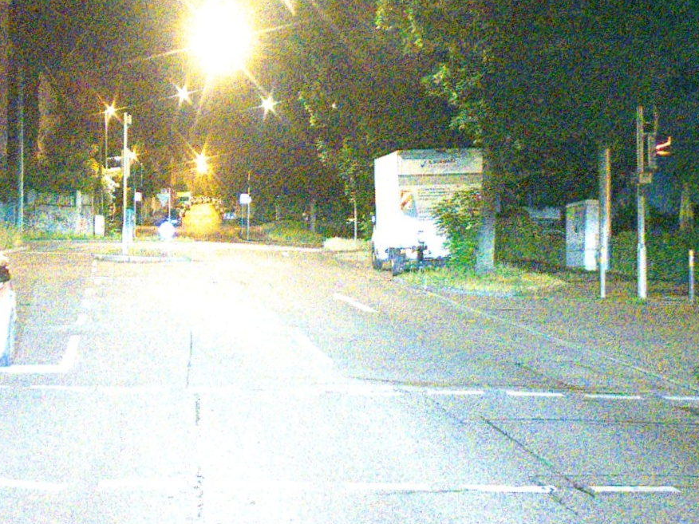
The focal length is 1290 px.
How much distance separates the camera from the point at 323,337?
1639cm

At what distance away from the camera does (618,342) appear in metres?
16.2

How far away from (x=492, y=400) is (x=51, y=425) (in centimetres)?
383

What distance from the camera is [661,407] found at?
35.9ft

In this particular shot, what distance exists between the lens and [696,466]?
27.3ft

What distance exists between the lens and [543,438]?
9218mm

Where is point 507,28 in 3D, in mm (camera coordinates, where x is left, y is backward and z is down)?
(-3588, -29677, -5094)

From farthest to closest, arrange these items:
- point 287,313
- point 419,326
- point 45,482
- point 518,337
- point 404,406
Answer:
point 287,313, point 419,326, point 518,337, point 404,406, point 45,482

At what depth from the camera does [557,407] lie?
1087 cm

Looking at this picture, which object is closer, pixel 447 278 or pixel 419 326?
pixel 419 326

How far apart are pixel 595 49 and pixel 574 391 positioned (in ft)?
63.6

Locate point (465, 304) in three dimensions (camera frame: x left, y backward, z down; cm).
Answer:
(-205, -2335, 71)

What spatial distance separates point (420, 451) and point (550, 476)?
3.37ft

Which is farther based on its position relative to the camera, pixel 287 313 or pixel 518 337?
pixel 287 313

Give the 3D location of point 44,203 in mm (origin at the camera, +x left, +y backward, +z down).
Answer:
(16742, -69522, -3027)

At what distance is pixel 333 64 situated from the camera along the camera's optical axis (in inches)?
1710

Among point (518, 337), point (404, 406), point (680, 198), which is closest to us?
point (404, 406)

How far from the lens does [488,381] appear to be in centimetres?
1235

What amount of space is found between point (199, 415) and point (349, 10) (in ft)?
127

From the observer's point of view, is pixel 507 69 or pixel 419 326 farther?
pixel 507 69

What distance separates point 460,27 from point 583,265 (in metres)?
8.48

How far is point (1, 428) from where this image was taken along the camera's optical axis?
9049 millimetres

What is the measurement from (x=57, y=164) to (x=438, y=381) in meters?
65.7
